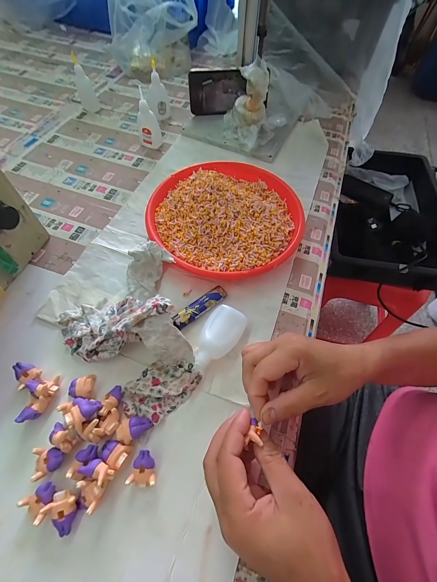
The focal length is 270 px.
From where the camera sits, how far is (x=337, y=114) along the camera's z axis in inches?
23.48

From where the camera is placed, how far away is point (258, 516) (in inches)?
7.77

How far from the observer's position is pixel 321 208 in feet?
1.478

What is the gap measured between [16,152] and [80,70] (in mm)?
207

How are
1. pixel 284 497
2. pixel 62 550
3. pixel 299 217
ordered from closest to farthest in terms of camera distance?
pixel 284 497, pixel 62 550, pixel 299 217

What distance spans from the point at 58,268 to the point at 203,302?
21.7 cm

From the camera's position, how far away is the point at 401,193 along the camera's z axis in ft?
2.558

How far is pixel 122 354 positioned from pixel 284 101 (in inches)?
24.65

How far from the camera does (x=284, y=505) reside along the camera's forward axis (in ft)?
0.665

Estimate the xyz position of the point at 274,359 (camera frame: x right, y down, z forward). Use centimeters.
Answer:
(5.3, 6.4, 25.2)

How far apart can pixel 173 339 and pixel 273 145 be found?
43.6 cm

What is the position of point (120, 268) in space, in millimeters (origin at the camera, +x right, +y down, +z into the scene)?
(-141, -33, 381)

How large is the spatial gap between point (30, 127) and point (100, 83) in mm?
222

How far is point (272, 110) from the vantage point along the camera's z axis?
0.578 m

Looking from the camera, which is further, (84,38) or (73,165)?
(84,38)

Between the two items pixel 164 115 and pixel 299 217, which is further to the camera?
pixel 164 115

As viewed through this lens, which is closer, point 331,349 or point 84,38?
point 331,349

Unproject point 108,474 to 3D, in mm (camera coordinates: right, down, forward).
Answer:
(-100, 167, 248)

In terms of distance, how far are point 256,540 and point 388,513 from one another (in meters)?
0.184

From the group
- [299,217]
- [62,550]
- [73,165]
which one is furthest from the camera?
[73,165]

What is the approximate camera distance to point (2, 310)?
0.333m

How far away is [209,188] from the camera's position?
39.7 cm

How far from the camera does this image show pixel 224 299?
1.168 feet
